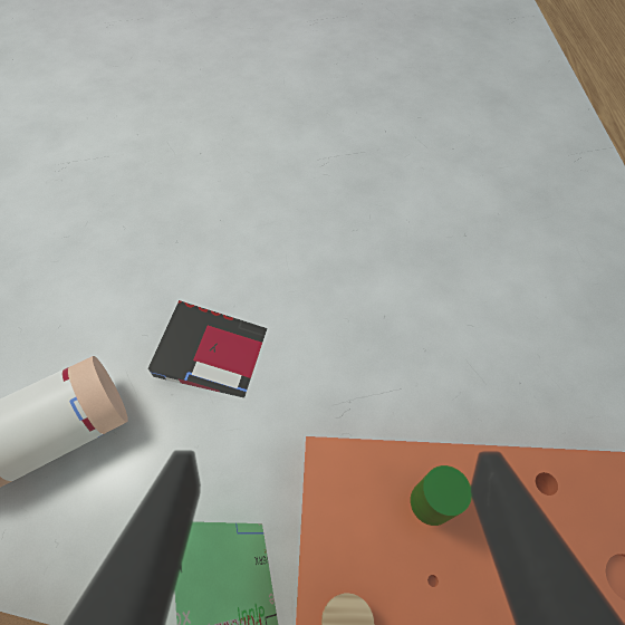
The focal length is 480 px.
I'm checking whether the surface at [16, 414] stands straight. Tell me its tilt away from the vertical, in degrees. 87 degrees.
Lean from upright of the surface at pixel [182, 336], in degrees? 78 degrees.
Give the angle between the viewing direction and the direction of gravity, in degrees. 31 degrees.
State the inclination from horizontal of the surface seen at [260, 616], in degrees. 62 degrees.
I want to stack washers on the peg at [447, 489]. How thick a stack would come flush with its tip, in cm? 4 centimetres.
